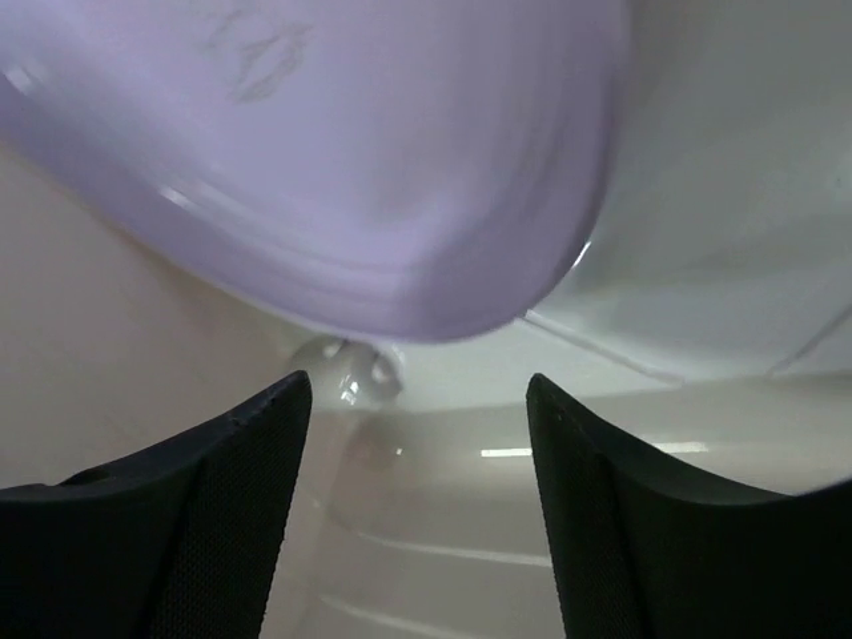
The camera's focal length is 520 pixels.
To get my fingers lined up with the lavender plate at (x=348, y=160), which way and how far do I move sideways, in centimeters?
left: 2.0 cm

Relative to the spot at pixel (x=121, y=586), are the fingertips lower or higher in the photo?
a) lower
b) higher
b

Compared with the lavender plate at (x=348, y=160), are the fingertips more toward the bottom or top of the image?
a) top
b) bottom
b

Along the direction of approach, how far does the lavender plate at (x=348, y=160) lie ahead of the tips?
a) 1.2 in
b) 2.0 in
b

